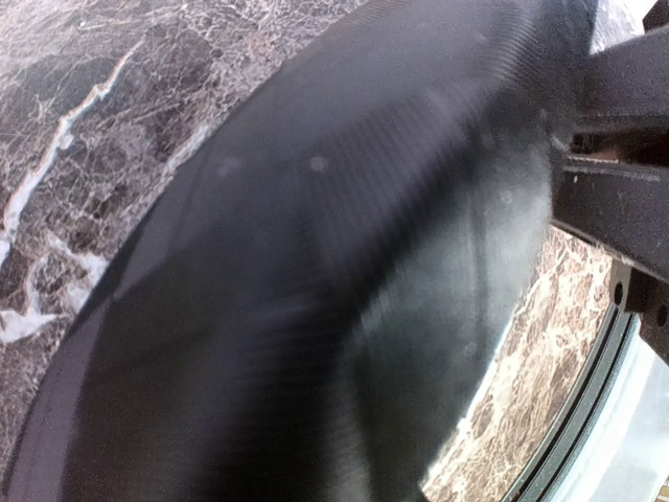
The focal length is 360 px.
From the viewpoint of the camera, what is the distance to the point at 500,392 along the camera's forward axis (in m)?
0.13

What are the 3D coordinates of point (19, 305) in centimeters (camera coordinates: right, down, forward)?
(-8.1, 1.4, 7.1)

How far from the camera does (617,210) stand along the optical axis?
0.182 feet

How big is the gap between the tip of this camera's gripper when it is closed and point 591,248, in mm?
177

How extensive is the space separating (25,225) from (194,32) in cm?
7.4

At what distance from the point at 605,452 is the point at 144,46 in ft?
1.14

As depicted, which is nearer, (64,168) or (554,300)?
(64,168)

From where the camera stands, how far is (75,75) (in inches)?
3.02

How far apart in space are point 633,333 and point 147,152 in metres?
0.31

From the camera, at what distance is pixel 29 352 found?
0.07 metres

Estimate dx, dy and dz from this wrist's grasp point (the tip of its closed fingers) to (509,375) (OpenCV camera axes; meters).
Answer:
(0.078, 0.000, 0.043)

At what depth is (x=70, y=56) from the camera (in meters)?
0.08

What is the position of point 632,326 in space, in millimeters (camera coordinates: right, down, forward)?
(229, 55, 195)

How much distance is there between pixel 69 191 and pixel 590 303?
0.24 metres

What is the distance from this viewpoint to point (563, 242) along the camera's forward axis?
6.07 inches

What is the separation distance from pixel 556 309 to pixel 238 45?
0.18m

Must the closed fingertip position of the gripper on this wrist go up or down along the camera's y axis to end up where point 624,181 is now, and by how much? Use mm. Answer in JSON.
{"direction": "up", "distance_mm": 68}

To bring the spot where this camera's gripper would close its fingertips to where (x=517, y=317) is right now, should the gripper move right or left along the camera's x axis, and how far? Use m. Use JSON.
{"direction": "right", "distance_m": 0.081}

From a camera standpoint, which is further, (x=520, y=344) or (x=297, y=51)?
(x=520, y=344)

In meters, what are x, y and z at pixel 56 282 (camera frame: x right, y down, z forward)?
(-0.070, 0.008, 0.075)

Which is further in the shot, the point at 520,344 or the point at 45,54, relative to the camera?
the point at 520,344

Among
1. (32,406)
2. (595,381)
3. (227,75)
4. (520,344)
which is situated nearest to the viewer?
(32,406)

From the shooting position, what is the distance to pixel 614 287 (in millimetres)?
94

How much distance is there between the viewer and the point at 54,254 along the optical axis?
0.247 ft

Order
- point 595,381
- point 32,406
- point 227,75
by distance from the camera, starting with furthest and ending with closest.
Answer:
point 595,381
point 227,75
point 32,406

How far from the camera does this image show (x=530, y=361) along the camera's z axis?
0.14 meters
